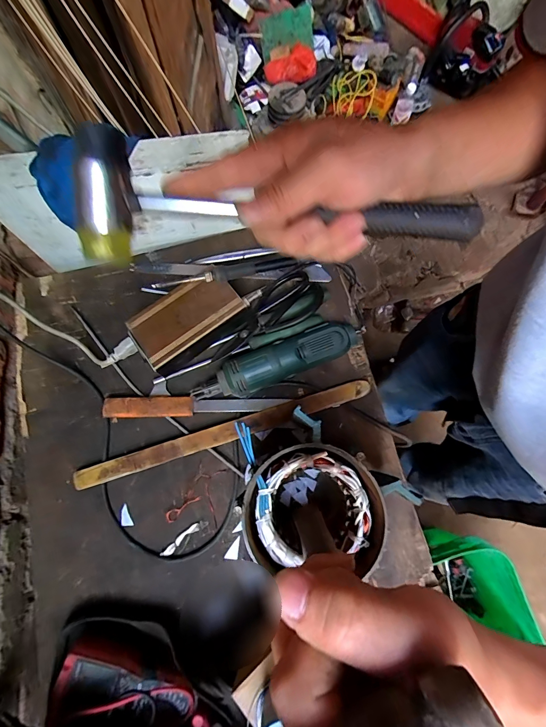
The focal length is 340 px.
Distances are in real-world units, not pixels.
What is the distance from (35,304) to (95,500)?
0.276 meters

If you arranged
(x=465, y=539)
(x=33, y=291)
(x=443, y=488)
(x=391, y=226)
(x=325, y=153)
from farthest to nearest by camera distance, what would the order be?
(x=465, y=539)
(x=443, y=488)
(x=33, y=291)
(x=391, y=226)
(x=325, y=153)

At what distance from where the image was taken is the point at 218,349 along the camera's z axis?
18.81 inches

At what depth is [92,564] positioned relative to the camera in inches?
15.81

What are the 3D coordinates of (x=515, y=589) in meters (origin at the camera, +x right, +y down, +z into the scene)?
(0.602, 0.563, 0.855)

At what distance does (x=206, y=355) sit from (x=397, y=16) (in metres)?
1.318

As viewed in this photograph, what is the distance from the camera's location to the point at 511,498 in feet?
1.617

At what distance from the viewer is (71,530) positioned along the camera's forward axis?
1.351 feet

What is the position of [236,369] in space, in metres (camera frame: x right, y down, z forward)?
(-0.046, 0.007, 0.427)

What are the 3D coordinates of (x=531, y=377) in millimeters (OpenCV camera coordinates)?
(229, 12, 305)

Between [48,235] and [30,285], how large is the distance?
0.244ft

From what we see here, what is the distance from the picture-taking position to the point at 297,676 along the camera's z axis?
0.112 meters

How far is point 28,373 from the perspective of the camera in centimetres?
44.6

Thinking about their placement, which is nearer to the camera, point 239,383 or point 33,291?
point 239,383

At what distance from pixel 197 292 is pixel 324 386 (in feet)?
0.691

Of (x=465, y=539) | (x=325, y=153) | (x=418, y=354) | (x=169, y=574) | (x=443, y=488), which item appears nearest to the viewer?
(x=325, y=153)

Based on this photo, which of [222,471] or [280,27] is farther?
[280,27]

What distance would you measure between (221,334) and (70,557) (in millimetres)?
323

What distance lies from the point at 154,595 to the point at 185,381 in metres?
0.252

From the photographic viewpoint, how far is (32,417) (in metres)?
0.432

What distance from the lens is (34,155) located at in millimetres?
408

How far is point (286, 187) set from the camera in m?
0.212

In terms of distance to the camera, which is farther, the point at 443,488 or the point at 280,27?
the point at 280,27
